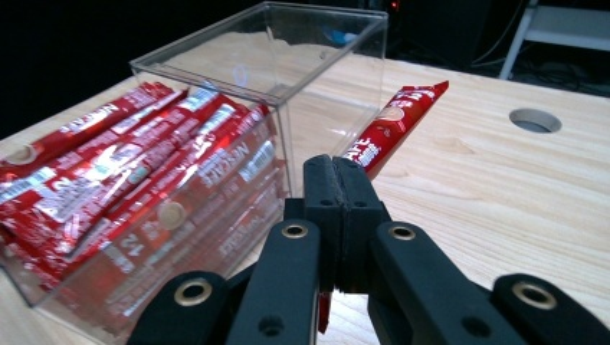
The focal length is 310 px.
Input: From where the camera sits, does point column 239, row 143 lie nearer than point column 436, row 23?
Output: yes
